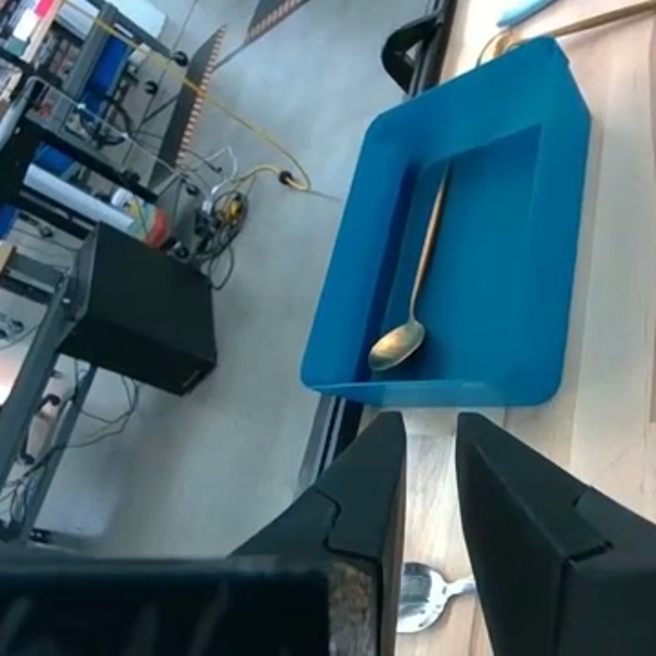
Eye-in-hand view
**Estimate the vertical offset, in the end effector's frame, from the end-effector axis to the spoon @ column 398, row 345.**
Down by 10.5 cm.

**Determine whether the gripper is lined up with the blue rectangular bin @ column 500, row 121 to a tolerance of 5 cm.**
No.

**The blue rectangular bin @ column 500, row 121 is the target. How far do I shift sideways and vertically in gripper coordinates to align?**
Right by 8.8 cm, then up by 5.4 cm.

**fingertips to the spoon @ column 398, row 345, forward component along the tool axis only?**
31.8 cm.

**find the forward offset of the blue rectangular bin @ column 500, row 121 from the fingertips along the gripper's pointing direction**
41.2 cm.

